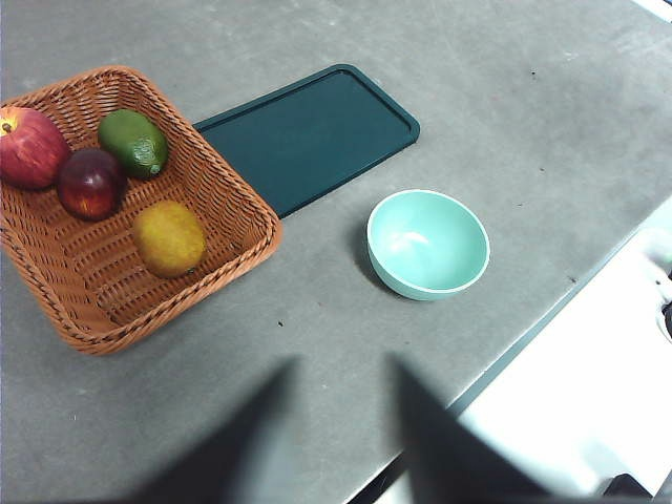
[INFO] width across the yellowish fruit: 5.7 cm.
